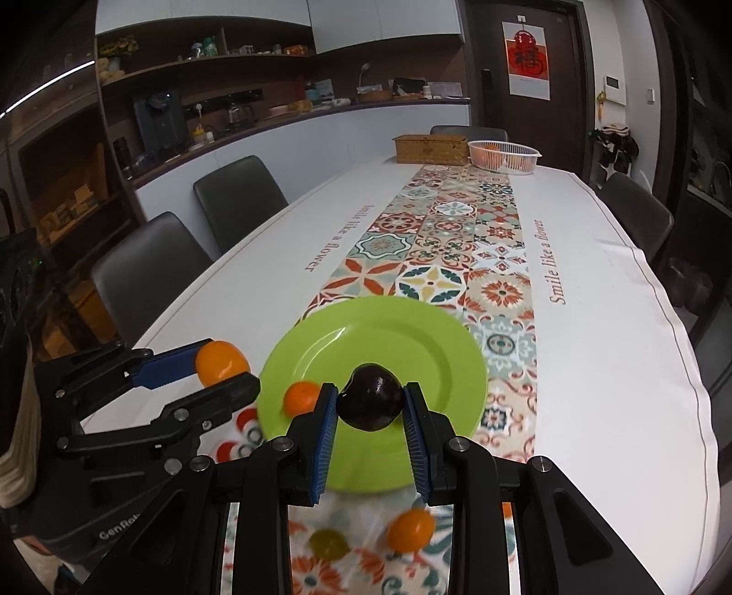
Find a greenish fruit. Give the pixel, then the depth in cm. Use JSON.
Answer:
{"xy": [327, 543], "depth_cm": 14.8}

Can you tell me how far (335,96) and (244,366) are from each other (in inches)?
96.63

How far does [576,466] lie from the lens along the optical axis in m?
0.171

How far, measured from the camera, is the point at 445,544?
15.3cm

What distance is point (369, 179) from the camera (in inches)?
31.73

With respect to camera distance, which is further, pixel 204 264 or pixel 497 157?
pixel 204 264

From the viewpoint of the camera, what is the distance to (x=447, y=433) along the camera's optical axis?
0.083 meters

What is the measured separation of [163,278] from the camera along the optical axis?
0.705m

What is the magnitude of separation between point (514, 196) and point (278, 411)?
69.3 cm

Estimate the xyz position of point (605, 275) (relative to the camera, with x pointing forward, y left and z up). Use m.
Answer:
(0.342, -0.387, 0.065)

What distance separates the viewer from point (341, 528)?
0.173 meters

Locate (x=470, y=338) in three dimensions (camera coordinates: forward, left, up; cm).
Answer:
(27.0, -10.0, -2.3)

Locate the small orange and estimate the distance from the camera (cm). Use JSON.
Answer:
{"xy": [300, 397], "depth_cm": 22.7}

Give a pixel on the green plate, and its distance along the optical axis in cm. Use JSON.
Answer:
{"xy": [411, 347], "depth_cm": 29.2}

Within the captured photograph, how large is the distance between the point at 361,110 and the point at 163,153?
4.372ft

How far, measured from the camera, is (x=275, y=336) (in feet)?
1.128

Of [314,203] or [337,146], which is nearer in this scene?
[314,203]

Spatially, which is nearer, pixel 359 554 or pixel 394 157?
pixel 359 554

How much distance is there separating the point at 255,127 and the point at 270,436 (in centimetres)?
140.6

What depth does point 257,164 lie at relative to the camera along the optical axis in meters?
1.035

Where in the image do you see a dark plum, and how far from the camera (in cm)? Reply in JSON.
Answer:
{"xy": [372, 397], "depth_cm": 10.9}
